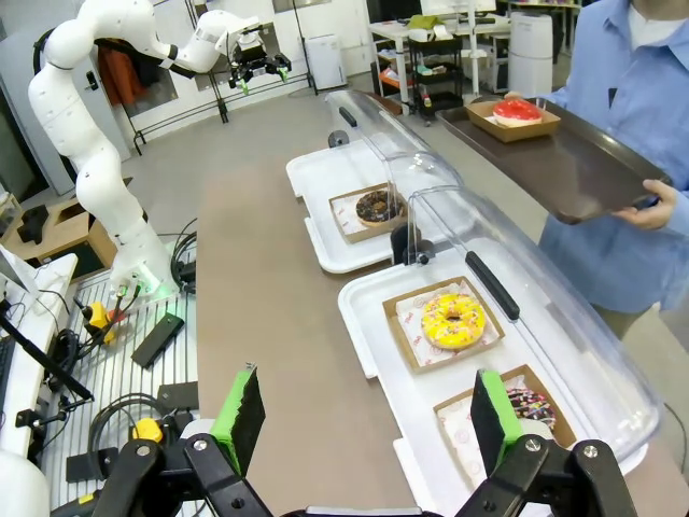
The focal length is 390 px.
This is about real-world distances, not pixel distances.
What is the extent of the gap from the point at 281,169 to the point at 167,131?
3.556m

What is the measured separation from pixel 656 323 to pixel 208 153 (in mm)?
3438

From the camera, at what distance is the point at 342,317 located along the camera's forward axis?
0.598 meters

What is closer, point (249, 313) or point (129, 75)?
point (249, 313)

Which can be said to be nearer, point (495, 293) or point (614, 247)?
point (495, 293)

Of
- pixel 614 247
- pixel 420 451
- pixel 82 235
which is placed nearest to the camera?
pixel 420 451

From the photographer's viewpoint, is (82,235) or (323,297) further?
(82,235)

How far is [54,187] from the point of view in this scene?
132.42 inches

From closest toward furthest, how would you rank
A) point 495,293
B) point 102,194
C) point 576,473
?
point 576,473 < point 495,293 < point 102,194

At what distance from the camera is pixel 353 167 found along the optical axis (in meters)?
0.942

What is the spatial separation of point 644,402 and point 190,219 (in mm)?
2631

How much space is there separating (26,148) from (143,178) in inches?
87.63

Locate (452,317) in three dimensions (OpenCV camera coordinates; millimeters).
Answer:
(157, 73, 557)

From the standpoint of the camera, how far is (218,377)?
1.912 ft

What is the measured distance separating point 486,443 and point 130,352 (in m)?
0.926

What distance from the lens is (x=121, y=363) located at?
815 mm

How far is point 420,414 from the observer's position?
48.3 centimetres

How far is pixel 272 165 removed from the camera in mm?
1039

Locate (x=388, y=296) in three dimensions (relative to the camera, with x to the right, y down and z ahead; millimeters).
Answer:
(69, 48, 628)

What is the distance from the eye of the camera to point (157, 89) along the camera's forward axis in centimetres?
351.4

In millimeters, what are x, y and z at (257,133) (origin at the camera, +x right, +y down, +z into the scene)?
(-785, -1201, 3319)

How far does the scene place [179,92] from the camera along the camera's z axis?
3615 mm

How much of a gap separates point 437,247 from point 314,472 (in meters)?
0.410
